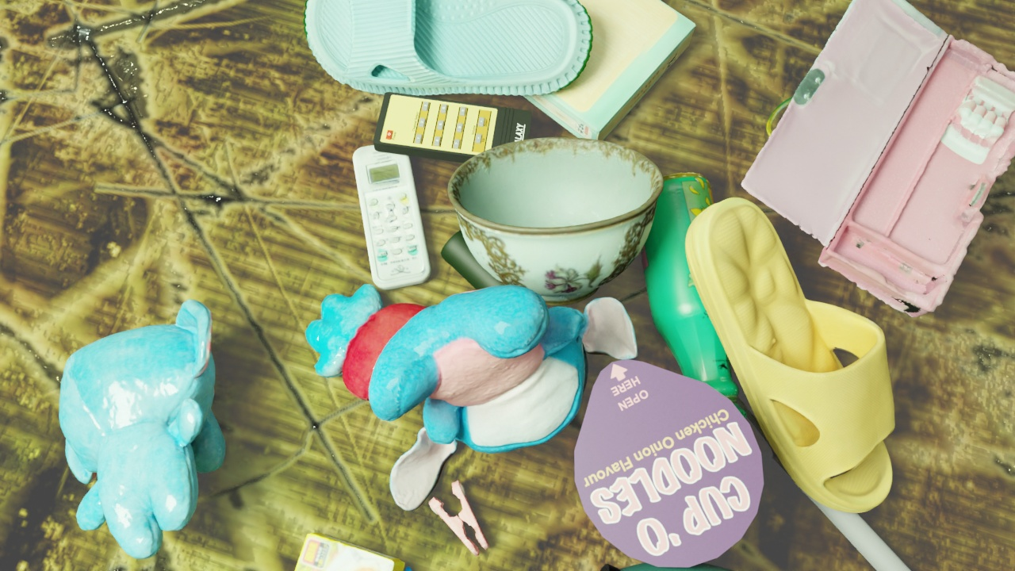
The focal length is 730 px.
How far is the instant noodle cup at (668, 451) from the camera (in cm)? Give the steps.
Edges: (652, 364), (654, 566)
Physical size ~ 14.7 cm
Size in pixels = sqrt((654 - 652)**2 + (566 - 364)**2) = 202 px
Depth = focal length * physical size / size in pixels = 730 * 14.7 / 202 = 53.1 cm
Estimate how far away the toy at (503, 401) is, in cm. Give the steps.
Edges: (389, 476), (637, 347)
Physical size ~ 19.8 cm
Size in pixels = sqrt((637 - 389)**2 + (476 - 347)**2) = 280 px
Depth = focal length * physical size / size in pixels = 730 * 19.8 / 280 = 51.6 cm
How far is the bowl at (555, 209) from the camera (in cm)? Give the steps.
Edges: (448, 189), (662, 189)
Physical size ~ 16.7 cm
Size in pixels = 662 - 448 = 214 px
Depth = focal length * physical size / size in pixels = 730 * 16.7 / 214 = 57.0 cm
